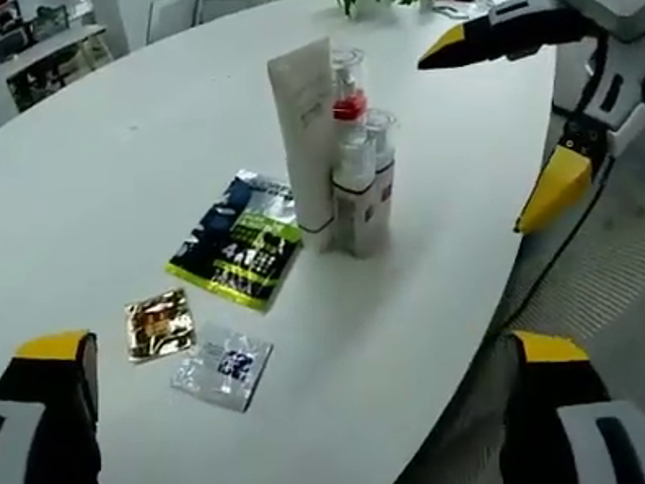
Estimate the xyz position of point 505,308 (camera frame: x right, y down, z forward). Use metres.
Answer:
(0.167, 0.067, 0.281)

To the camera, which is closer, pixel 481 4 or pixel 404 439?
pixel 404 439

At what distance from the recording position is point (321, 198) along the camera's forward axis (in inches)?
10.83

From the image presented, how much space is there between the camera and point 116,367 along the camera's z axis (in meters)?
0.247

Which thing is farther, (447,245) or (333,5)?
(333,5)

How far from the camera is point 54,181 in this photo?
43.2cm

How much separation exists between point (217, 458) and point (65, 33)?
11.060 ft

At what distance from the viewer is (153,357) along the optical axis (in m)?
0.256

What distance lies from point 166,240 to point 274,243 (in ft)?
0.392

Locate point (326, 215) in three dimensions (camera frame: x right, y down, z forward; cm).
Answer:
(0.3, -2.2, 29.0)

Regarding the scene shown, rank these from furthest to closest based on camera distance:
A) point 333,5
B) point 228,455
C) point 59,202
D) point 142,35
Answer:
1. point 142,35
2. point 333,5
3. point 59,202
4. point 228,455

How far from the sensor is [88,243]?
0.342m

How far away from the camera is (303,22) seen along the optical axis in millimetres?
916

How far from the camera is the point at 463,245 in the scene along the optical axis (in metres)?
0.319

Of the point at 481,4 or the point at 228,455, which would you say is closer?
the point at 228,455

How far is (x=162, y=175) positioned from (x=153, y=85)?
0.389 meters

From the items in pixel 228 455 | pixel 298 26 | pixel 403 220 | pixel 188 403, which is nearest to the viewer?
pixel 228 455

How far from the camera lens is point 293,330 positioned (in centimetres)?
27.5

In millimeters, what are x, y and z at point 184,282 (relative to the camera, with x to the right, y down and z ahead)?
(-129, 42, 308)

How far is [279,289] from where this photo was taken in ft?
0.989

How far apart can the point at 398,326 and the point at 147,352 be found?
21.0 centimetres

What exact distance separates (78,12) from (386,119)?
474.0cm

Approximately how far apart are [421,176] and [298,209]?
0.577 feet
